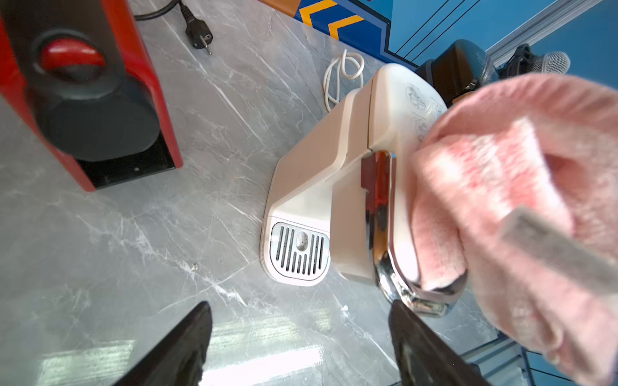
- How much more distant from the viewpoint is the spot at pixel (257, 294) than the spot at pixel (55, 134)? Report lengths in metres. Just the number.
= 0.182
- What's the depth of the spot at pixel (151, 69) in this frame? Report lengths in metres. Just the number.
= 0.152
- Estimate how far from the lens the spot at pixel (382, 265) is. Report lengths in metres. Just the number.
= 0.138
